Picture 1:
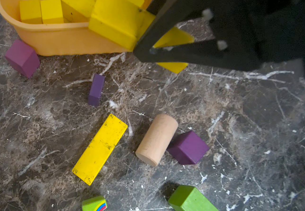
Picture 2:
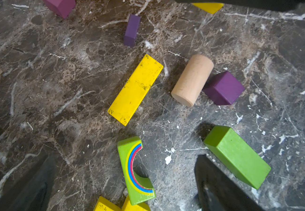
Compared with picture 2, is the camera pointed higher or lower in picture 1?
higher
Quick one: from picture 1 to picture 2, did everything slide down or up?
up
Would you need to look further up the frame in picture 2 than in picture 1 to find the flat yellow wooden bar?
yes
